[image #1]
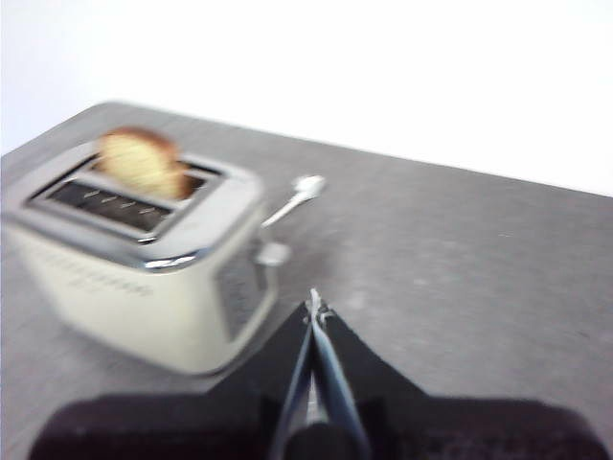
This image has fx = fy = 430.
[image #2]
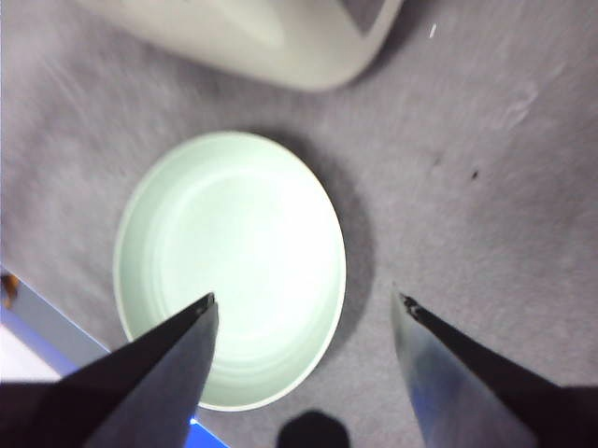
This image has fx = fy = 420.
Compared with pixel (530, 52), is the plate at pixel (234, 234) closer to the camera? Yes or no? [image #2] no
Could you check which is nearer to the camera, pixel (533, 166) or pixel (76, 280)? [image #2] pixel (533, 166)
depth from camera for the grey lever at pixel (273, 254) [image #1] approx. 43.3cm
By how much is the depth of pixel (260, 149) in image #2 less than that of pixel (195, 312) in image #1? 8.4cm
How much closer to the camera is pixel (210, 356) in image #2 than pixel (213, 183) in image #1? 31.0cm
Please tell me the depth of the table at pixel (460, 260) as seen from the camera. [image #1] approx. 58.5cm
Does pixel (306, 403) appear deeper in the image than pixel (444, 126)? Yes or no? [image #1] no
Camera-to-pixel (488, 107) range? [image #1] approx. 67.7cm
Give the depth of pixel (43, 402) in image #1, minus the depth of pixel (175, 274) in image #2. 10.3cm
